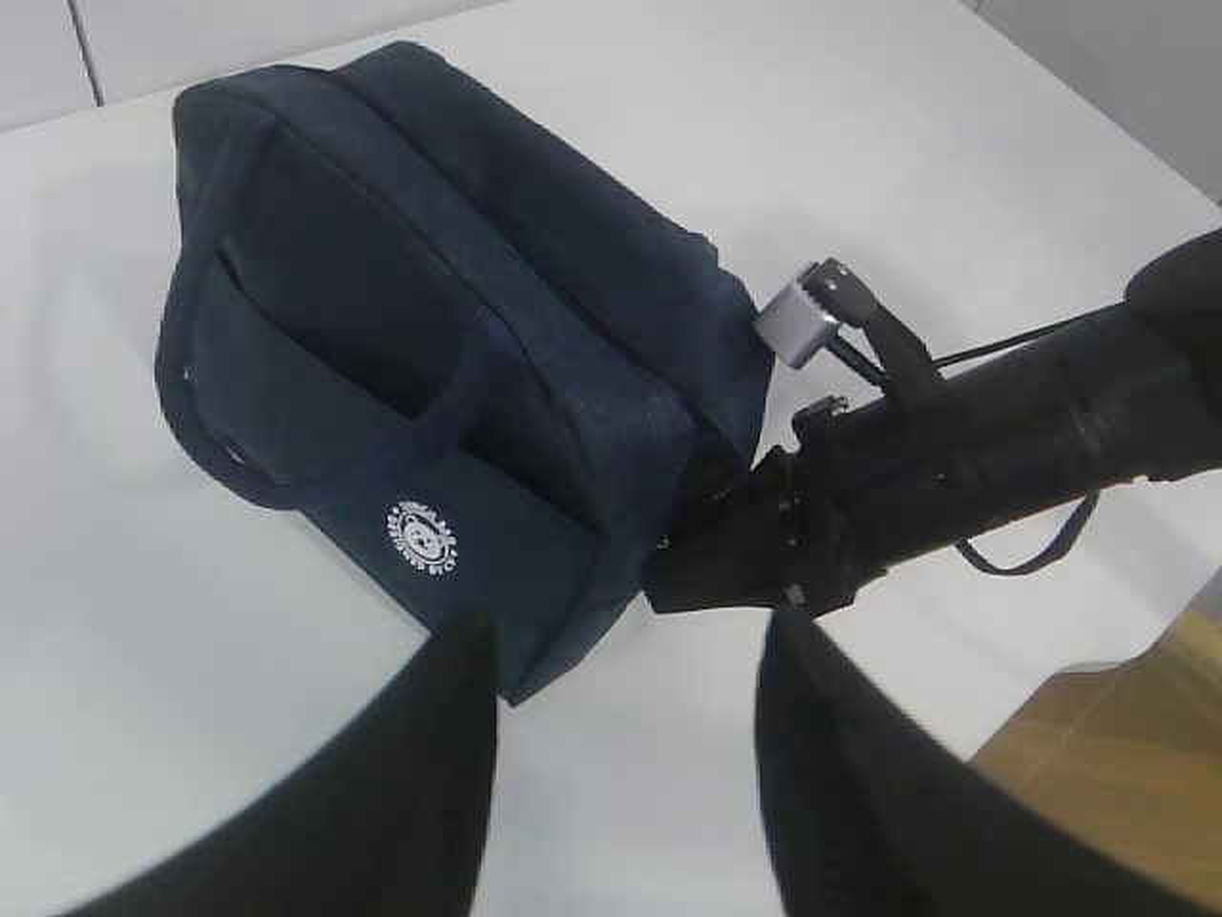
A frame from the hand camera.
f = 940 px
Width-wise, the bag at <443, 344> comes in at 21 cm.
Taking depth into account, the bag at <443, 344> and the white round logo at <422, 535> are 9 cm apart.
